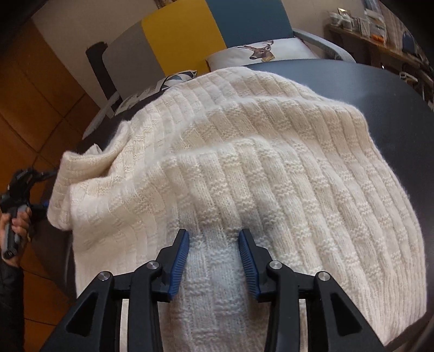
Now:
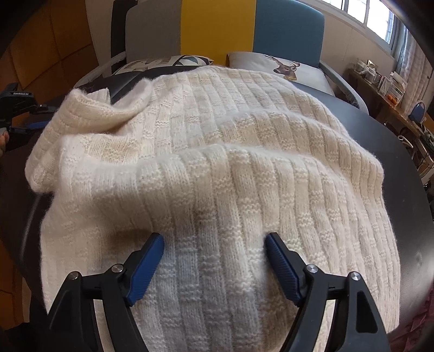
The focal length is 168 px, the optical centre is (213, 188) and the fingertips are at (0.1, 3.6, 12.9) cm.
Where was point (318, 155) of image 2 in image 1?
[265, 130]
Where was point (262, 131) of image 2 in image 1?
[204, 131]
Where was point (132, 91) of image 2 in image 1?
[115, 135]
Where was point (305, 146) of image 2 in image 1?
[248, 128]
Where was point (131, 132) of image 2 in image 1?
[114, 171]
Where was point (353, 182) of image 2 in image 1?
[322, 142]
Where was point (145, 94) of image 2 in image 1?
[122, 135]
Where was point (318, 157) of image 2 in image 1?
[265, 132]
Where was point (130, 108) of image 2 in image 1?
[110, 151]
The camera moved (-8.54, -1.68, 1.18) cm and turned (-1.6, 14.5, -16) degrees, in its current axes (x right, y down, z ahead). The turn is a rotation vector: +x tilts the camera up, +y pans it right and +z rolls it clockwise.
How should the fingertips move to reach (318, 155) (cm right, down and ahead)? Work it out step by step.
Match in image 1: (265, 130)
Lens distortion: too large to triangulate
Depth ≈ 14.1 cm
Right of the camera ≈ 10.4 cm
Down from the camera ≈ -3.4 cm
From the fingertips = (right, down, depth) - fingertips = (10.4, -3.4, 14.1) - (0.1, 3.6, 12.9) = (10.3, -7.0, 1.2) cm
Would the fingertips close on that exact spot? no
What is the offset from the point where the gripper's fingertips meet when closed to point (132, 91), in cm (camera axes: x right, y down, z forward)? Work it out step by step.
Match in image 1: (115, 135)
Lens distortion: large, but it mostly cancels out here
Corrected for the turn = (115, 135) rotated by (1.6, -14.5, 16) degrees = (71, 81)
Disparity in x = 71 - 132 = -61 px
Pixels from centre = 71 - 213 = -142 px
Depth = (focal length * move right - pixels from centre * move ahead) / disparity = (168 * (-8.54) - (-142) * 1.18) / (-61) = (-1434.72 - (-167.56)) / (-61) = -1267.16 / (-61) = 20.8 cm
Right of the camera ≈ -12.7 cm
Down from the camera ≈ -15.3 cm
From the fingertips = (right, down, depth) - fingertips = (-12.7, -15.3, 20.8) - (0.1, 3.6, 12.9) = (-12.8, -18.9, 7.9) cm
Would the fingertips close on that exact spot? no
